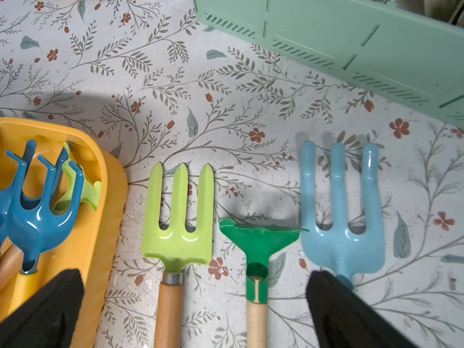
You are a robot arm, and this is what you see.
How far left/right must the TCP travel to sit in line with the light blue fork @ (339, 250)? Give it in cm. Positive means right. +12.4
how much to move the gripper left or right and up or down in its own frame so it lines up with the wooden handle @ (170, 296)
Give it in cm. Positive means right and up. -2.5, -12.0
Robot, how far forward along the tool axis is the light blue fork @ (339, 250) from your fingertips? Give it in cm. 8.9
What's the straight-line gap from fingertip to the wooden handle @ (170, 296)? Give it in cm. 14.3
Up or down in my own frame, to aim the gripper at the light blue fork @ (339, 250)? down
